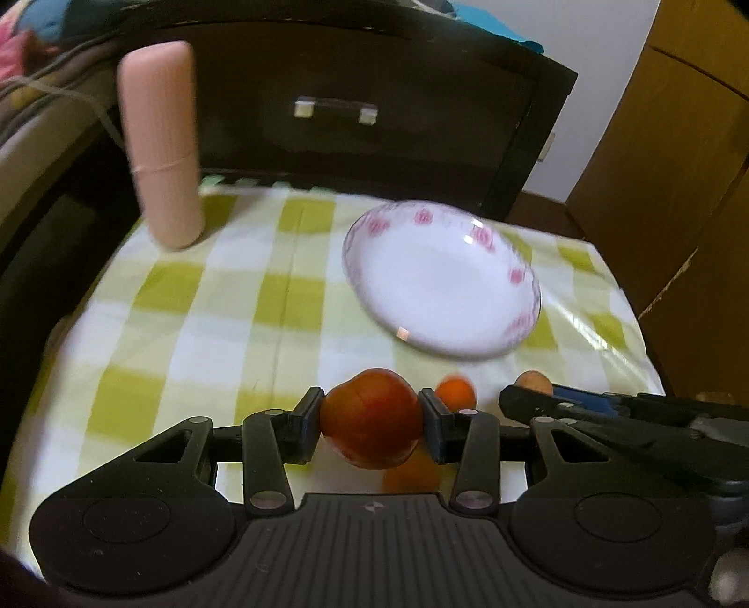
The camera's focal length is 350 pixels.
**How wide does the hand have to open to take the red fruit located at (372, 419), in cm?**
3.8 cm

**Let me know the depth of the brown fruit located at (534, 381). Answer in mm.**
182 mm

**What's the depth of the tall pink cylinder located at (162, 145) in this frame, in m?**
0.210 m

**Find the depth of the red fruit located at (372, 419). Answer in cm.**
12.4 cm

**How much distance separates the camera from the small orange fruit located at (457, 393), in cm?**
23.5 cm

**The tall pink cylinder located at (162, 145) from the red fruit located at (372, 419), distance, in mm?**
250 mm

